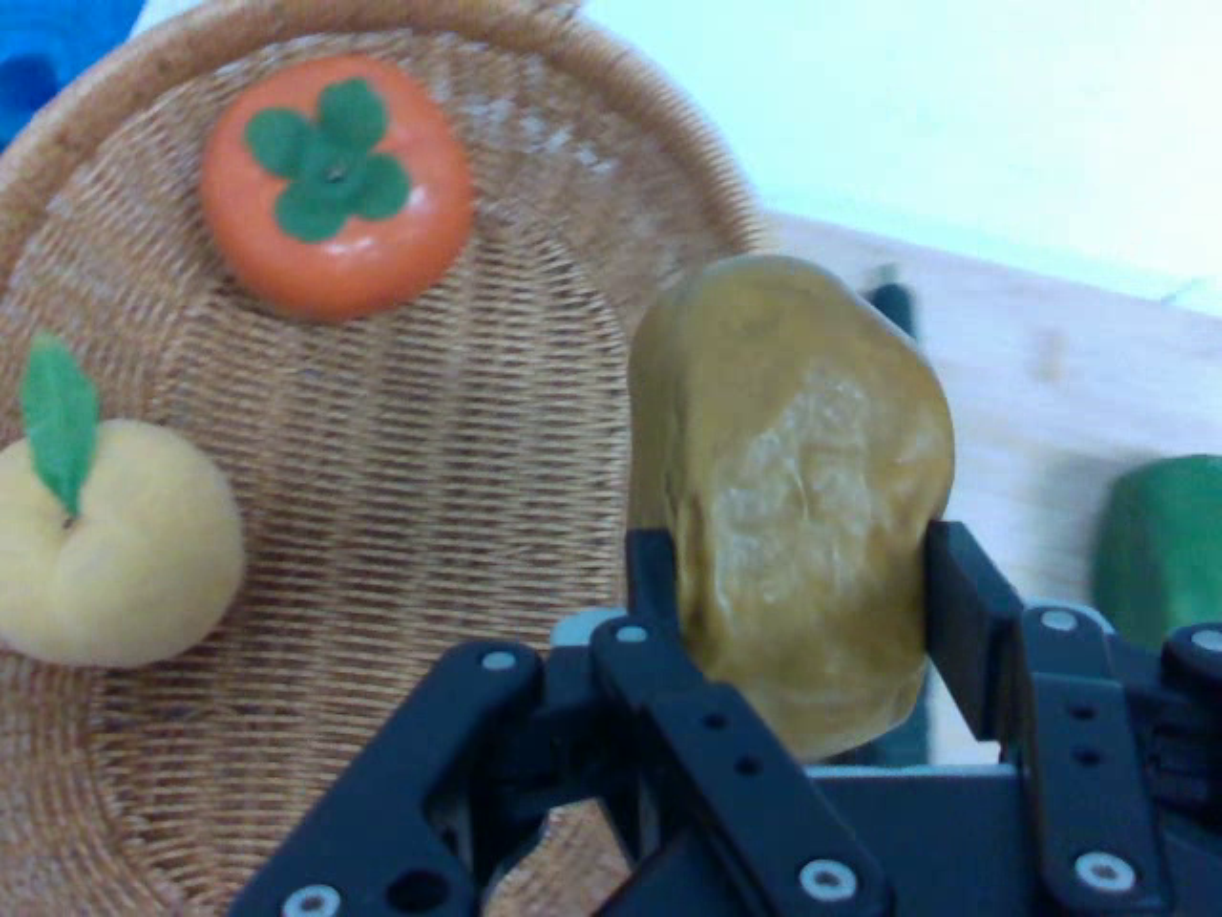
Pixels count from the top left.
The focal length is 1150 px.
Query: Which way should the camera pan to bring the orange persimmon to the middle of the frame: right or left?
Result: left
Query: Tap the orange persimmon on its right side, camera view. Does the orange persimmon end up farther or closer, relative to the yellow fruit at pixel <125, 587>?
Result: closer
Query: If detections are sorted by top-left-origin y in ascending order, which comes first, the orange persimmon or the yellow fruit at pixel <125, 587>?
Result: the orange persimmon
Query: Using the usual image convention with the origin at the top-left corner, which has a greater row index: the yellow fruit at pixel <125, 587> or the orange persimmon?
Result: the yellow fruit
